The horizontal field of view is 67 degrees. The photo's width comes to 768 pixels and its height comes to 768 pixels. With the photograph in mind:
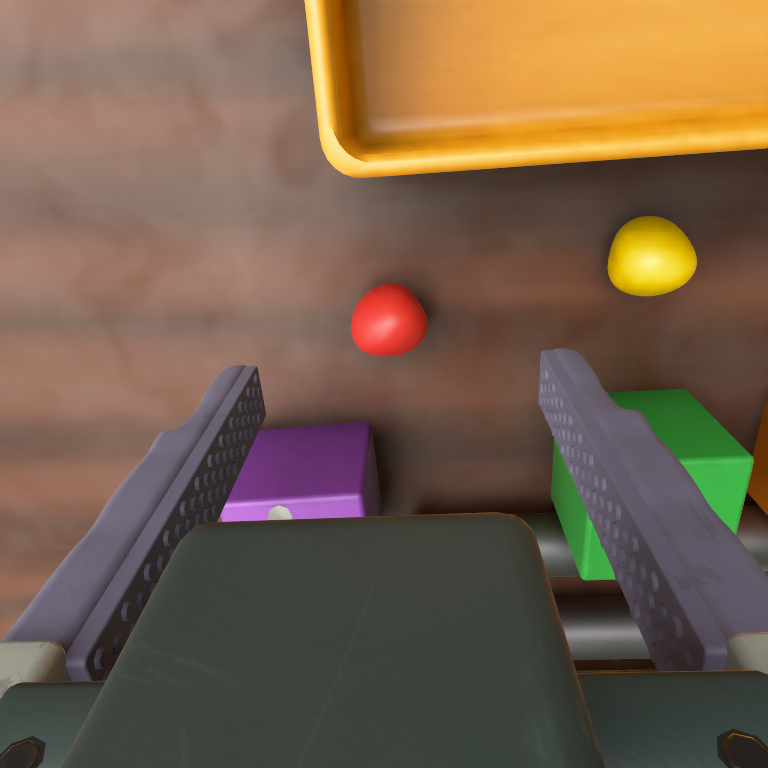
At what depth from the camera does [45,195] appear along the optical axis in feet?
0.656

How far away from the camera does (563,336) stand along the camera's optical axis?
0.216m

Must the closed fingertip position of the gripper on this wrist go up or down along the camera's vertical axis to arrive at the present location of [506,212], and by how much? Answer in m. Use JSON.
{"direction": "up", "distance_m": 0.059}

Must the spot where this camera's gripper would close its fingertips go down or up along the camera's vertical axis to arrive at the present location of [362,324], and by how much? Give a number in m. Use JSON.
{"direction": "up", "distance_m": 0.020}

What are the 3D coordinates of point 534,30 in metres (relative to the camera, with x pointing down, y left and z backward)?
(-0.104, -0.044, -0.169)

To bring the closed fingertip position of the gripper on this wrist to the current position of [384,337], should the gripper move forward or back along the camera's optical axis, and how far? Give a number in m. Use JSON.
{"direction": "forward", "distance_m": 0.022}

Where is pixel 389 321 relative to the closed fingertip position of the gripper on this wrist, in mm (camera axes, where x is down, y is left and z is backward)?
(-20, 2, -21)

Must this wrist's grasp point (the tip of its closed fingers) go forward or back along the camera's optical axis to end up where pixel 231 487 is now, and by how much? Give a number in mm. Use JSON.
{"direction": "back", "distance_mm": 29}

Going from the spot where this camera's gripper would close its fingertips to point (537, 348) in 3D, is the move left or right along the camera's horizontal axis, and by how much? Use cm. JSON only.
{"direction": "right", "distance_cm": 5.4}

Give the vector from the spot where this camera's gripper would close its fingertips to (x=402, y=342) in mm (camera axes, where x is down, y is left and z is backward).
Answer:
(-14, -2, -25)

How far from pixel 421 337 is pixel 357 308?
0.080 feet

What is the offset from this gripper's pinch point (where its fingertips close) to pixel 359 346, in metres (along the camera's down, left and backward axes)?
(-0.013, 0.013, -0.030)

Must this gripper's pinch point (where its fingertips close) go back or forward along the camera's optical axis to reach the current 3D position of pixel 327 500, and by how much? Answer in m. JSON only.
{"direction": "forward", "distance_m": 0.022}

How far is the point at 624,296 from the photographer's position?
208 mm

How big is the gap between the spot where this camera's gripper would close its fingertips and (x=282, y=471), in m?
0.064

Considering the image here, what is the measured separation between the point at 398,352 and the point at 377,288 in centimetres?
2.3

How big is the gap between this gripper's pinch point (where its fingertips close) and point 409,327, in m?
0.030

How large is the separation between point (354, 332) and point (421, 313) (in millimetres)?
24

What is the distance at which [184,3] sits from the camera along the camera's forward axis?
17.4 cm

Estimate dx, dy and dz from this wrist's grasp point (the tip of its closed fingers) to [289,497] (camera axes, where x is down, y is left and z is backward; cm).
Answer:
(3.8, 3.6, -2.4)
